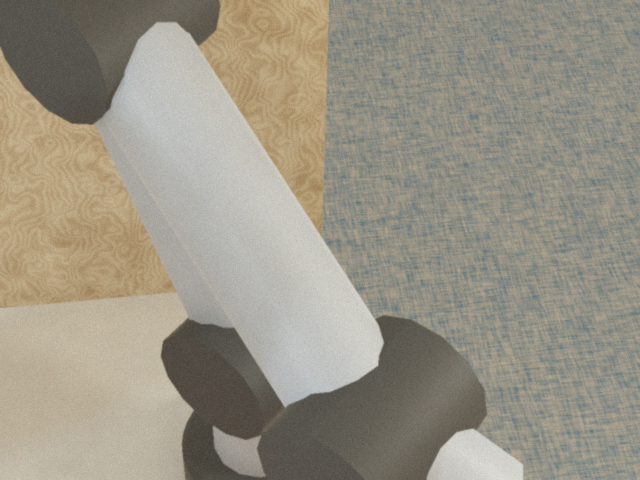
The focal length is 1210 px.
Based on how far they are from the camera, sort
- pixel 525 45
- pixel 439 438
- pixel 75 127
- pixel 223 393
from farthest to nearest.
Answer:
pixel 525 45
pixel 75 127
pixel 223 393
pixel 439 438

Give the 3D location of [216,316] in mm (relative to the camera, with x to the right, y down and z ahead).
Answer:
(-59, 43, 684)

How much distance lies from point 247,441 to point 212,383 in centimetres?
7.0

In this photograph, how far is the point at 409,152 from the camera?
2.238m

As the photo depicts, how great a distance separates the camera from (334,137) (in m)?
2.263

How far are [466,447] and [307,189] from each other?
334 millimetres

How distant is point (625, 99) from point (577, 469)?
877 millimetres

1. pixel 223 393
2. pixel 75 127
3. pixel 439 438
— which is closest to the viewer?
pixel 439 438

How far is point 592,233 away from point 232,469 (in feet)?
4.691

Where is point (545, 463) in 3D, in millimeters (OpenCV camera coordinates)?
(332, 329, 1774)

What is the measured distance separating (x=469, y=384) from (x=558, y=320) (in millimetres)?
1413

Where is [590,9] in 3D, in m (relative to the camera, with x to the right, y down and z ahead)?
(0.575, -0.490, 2.561)

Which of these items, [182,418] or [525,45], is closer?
[182,418]

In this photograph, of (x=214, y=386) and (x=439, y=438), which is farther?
(x=214, y=386)

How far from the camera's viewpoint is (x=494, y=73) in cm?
240.5

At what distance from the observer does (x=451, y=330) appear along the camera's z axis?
1945mm

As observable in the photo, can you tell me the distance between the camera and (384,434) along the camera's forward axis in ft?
1.819

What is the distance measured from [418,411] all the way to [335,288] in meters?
0.072

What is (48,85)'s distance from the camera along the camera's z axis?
61.6cm

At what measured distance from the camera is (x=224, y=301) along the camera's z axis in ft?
1.944

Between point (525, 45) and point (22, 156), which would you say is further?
point (525, 45)

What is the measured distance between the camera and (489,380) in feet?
6.159

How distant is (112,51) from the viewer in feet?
1.904
